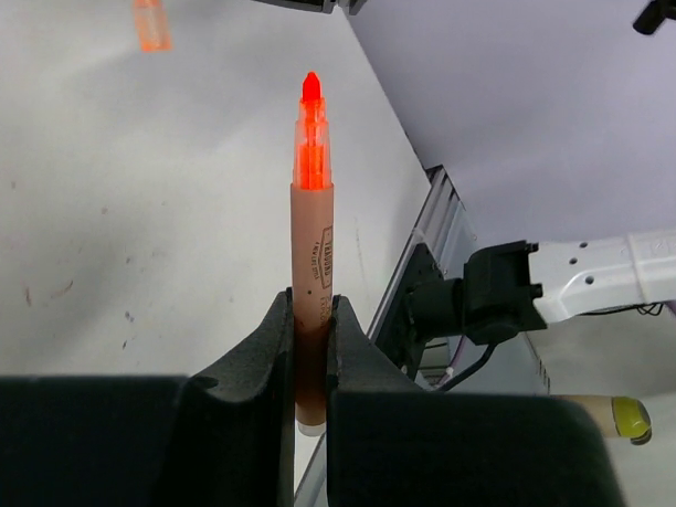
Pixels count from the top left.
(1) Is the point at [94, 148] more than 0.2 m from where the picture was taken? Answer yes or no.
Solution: Yes
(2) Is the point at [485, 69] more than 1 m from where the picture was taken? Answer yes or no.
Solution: No
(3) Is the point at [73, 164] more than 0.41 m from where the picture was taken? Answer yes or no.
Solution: No
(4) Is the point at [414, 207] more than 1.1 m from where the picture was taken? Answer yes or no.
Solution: No
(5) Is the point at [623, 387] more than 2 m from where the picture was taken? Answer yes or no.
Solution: No
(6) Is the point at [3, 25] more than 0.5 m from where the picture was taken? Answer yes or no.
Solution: No
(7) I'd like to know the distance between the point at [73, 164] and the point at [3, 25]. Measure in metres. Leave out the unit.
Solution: 0.078
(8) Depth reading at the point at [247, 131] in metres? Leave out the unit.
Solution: 0.360
